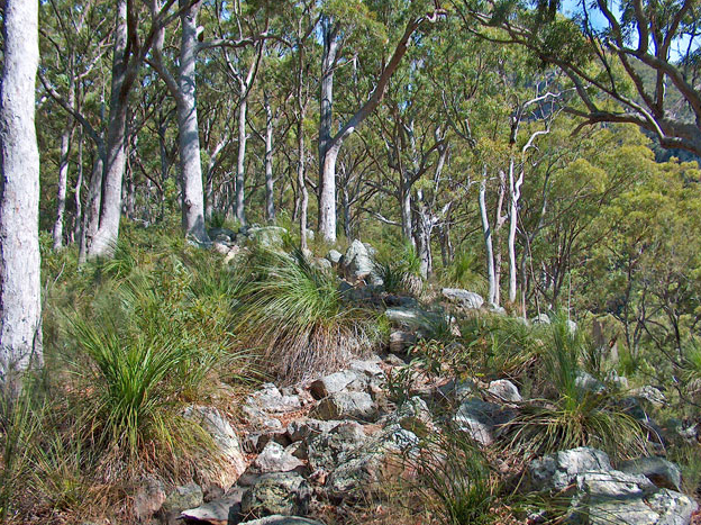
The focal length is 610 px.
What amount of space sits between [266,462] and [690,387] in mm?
4953

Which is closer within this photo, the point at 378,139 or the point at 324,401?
the point at 324,401

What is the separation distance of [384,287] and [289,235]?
219 cm

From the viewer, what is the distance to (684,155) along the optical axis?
184ft

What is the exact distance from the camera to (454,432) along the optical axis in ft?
13.9

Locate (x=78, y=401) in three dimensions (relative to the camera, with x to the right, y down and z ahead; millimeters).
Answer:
(-1872, 958, 4151)

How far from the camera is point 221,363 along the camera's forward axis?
532 centimetres

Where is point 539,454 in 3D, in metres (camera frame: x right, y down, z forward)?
(1.50, 1.53, 4.76)

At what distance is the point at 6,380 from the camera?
4459mm

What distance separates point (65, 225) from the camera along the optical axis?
1426 inches

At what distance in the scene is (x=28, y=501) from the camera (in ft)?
11.8

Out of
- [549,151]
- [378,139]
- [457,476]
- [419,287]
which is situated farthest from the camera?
[378,139]

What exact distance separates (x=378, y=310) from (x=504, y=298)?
10.6 m

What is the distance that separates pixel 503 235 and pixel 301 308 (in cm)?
1831

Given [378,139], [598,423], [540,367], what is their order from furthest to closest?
[378,139] > [540,367] > [598,423]

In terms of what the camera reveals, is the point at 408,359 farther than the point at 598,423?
Yes

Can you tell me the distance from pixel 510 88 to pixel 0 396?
17.5 metres

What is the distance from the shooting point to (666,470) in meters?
4.36

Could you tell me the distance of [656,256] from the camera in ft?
74.8

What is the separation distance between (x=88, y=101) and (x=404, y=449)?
19020mm

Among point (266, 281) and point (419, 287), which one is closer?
point (266, 281)

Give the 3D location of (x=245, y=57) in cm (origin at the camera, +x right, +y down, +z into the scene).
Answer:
(-362, -705, 2113)

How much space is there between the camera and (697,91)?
8153 mm
